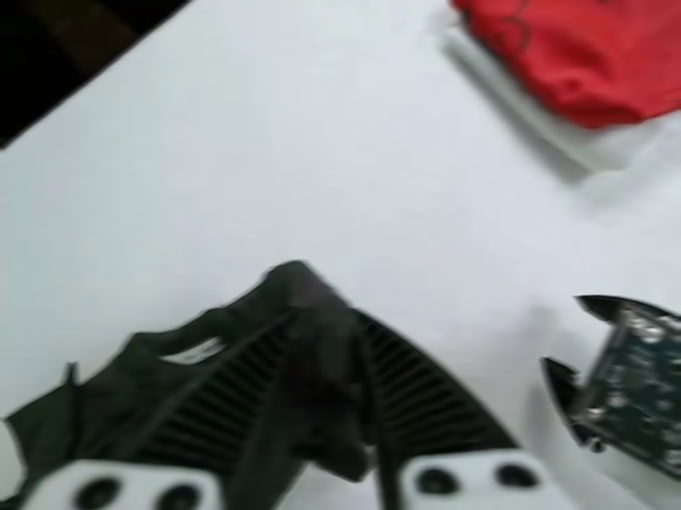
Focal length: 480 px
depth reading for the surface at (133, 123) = 36.1 centimetres.
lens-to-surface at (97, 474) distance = 7.3 centimetres.
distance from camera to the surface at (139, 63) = 37.0 centimetres.
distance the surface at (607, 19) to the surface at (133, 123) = 32.3 centimetres.
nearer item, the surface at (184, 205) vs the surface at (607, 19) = The surface at (607, 19).
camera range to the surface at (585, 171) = 30.2 centimetres.
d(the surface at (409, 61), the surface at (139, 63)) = 20.5 centimetres.
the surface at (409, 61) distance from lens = 33.5 centimetres.
